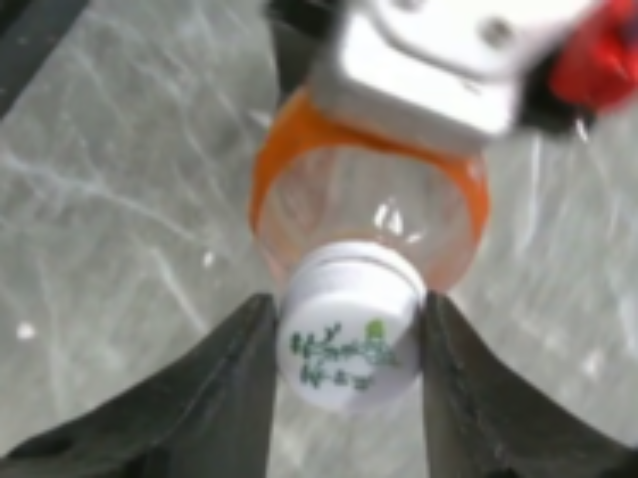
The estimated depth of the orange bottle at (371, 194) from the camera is 6.6 inches.
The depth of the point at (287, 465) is 18.9 inches.
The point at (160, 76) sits 16.7 inches from the camera.
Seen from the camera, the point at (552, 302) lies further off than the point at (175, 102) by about 3.7 inches.
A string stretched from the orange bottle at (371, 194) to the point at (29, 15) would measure 12.1 inches.
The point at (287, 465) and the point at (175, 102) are 9.3 inches apart.
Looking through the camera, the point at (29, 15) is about 15.9 inches away.
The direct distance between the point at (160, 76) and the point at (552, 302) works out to 12.1 inches.
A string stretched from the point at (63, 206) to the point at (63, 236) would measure 0.7 inches.
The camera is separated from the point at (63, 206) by 16.5 inches.
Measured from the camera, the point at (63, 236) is 16.6 inches away.
